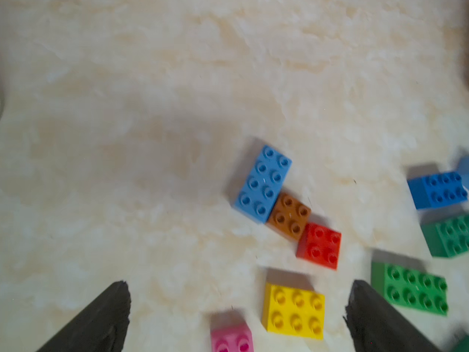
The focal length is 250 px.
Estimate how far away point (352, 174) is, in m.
0.264
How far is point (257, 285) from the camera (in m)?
0.219
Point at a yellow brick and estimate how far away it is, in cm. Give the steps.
Position in the image: (294, 308)
Endpoints: (264, 307), (323, 315)
Span in the image = √((323 − 264)² + (315 − 307)²) = 60 px
True span ≈ 5.0 cm
Distance = focal length × true span / span in the image = 250 × 5.0 / 60 = 20.8 cm
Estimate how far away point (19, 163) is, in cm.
21.3
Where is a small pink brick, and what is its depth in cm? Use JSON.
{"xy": [232, 340], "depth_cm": 18.6}
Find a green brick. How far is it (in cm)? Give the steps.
Position in the image: (407, 288)
Endpoints: (371, 279), (446, 296)
Span in the image = √((446 − 371)² + (296 − 279)²) = 77 px
True span ≈ 6.8 cm
Distance = focal length × true span / span in the image = 250 × 6.8 / 77 = 22.1 cm
